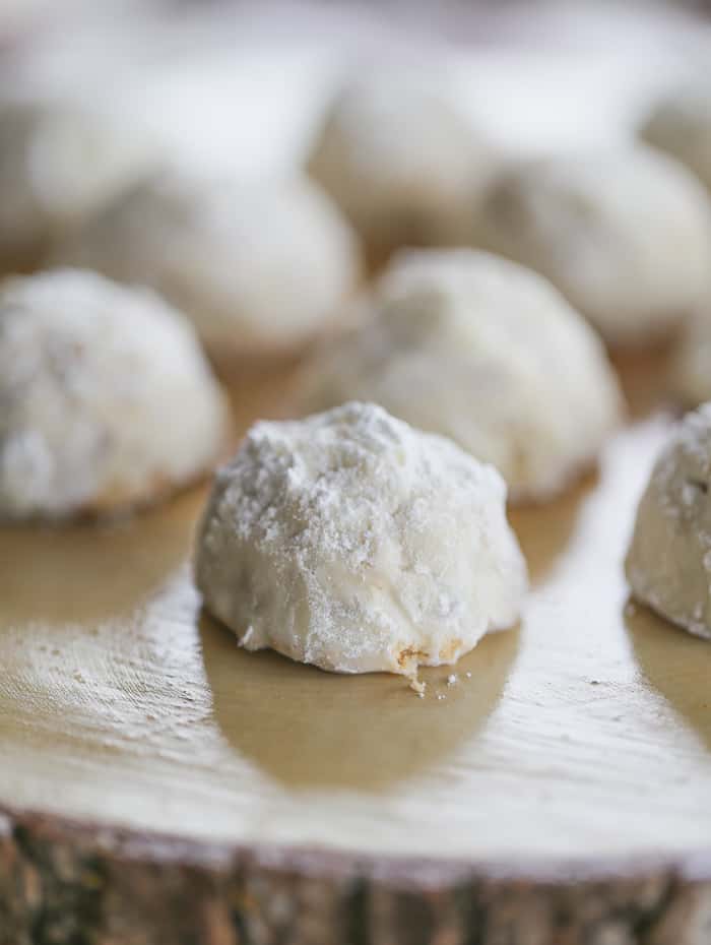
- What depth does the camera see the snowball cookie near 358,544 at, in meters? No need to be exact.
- 0.21 meters.
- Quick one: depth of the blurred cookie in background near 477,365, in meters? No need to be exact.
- 0.25 meters.
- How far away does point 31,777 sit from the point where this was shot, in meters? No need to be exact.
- 0.19 meters.
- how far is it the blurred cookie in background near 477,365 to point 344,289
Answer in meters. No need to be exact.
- 0.07 meters.
